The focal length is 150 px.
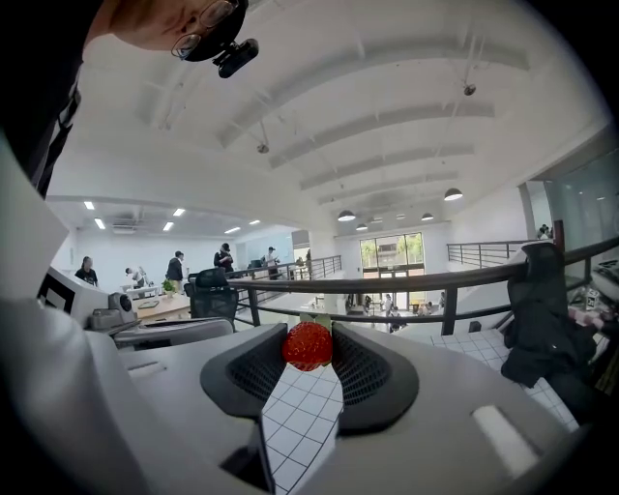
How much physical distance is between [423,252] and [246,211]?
638.6cm

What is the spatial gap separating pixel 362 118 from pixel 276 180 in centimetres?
271.0

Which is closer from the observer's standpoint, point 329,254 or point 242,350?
point 242,350

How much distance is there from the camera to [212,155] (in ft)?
7.536

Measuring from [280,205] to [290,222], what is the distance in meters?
0.633

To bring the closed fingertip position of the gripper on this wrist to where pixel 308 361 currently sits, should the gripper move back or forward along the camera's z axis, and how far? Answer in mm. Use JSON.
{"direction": "back", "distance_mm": 26}

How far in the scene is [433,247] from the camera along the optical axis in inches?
189.05

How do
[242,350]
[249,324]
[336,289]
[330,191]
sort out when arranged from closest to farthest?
[242,350]
[336,289]
[249,324]
[330,191]

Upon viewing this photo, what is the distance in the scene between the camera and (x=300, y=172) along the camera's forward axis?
4.142m

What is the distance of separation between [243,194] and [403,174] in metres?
4.873

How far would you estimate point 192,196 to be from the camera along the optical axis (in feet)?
6.777

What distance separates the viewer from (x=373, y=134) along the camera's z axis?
2648 millimetres

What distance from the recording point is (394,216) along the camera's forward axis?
543.1 centimetres

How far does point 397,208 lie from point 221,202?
6024 mm

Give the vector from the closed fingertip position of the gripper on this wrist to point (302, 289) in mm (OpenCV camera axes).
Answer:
(-40, 203, 814)

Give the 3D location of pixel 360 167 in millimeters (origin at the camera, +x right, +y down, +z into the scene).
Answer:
(1503, -2442, 3862)

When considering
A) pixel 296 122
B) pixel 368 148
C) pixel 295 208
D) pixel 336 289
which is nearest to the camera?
pixel 336 289

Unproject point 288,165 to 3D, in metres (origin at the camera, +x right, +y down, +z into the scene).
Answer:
(-0.575, -2.323, 3.671)

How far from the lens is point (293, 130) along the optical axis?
248.3 cm

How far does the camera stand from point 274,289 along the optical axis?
1040 mm

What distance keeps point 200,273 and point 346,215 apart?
3691 millimetres

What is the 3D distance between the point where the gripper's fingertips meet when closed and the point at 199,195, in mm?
3029

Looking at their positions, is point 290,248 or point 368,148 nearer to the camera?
point 368,148

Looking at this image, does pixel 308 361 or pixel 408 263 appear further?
pixel 408 263

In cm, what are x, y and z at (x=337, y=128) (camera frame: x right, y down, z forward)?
(58.2, -258.6, 253.4)

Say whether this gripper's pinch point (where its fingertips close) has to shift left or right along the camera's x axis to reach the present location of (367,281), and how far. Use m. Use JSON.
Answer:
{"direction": "right", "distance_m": 0.311}

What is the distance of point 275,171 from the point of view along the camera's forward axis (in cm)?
370.3
